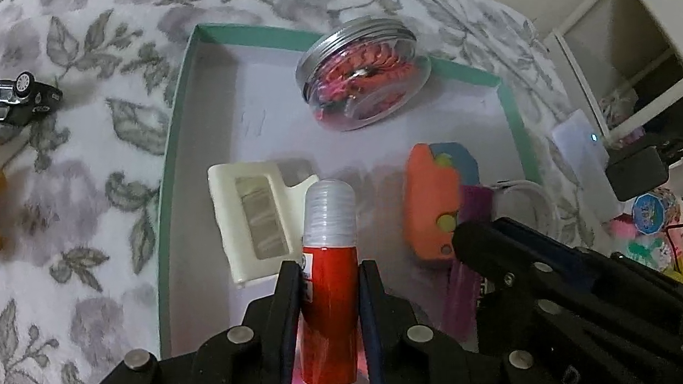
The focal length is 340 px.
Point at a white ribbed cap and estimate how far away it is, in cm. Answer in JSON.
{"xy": [331, 220], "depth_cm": 11.9}
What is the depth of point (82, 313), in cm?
12.5
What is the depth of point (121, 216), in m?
0.149
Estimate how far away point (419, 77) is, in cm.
17.3
